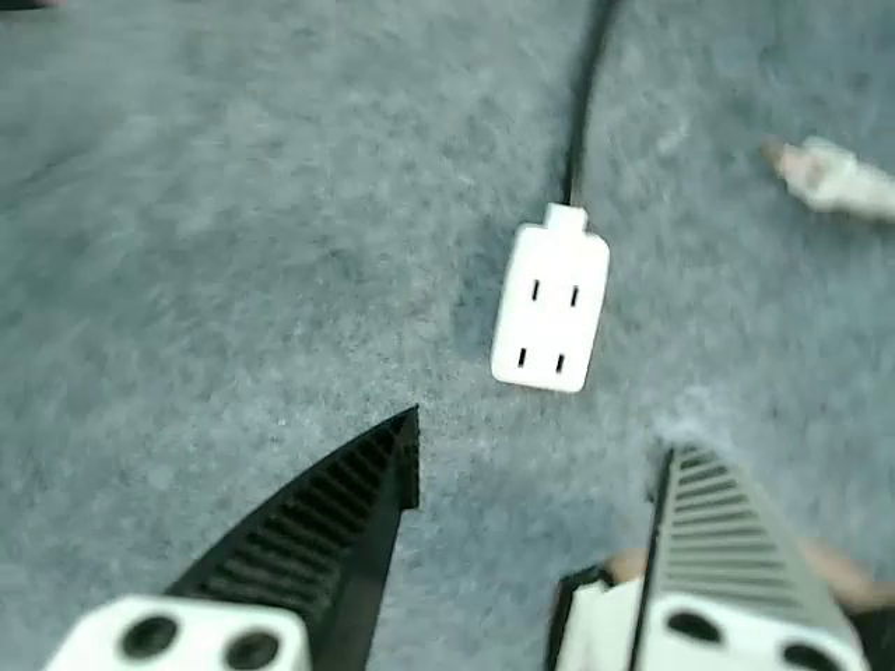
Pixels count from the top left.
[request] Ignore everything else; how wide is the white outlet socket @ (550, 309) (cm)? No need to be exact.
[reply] 3 cm
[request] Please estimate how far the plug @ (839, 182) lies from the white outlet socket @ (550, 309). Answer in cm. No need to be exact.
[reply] 9 cm
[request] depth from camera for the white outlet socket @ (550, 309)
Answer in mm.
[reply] 191 mm
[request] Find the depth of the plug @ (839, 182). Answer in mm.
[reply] 180 mm
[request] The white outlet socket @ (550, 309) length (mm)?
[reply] 56 mm
